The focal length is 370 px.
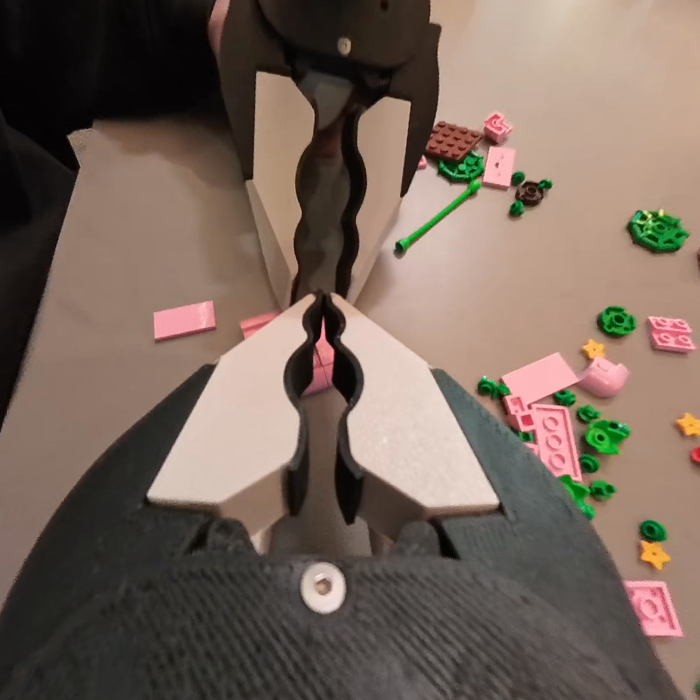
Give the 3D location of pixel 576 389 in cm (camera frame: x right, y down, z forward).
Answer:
(10.6, 1.8, 18.7)

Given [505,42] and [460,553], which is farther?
[505,42]

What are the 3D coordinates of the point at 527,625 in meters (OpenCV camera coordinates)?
(0.022, 0.034, 0.050)

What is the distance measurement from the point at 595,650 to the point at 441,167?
0.242 metres

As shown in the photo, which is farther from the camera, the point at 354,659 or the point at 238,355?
the point at 238,355

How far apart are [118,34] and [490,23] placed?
0.932ft

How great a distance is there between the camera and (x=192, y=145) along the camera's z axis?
9.66 inches

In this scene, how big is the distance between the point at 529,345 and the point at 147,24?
289 mm

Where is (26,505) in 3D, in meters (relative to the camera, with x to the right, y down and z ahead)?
(-0.143, 0.068, 0.160)

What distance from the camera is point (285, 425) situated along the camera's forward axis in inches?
3.11

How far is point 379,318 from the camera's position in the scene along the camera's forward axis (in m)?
0.199

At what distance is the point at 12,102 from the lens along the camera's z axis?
0.245 m

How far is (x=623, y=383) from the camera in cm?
18.2

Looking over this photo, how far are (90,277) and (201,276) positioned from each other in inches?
2.57

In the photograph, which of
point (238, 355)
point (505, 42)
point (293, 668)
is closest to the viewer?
point (293, 668)

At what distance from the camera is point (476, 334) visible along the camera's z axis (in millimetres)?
196

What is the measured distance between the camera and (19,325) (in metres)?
0.183

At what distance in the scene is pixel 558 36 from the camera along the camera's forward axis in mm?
295

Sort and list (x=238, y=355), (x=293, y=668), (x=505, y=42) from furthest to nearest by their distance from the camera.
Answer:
1. (x=505, y=42)
2. (x=238, y=355)
3. (x=293, y=668)

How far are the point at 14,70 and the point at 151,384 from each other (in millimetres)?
254

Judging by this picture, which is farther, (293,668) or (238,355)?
(238,355)

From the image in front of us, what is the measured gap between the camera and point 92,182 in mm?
231

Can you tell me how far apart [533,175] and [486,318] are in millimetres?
110
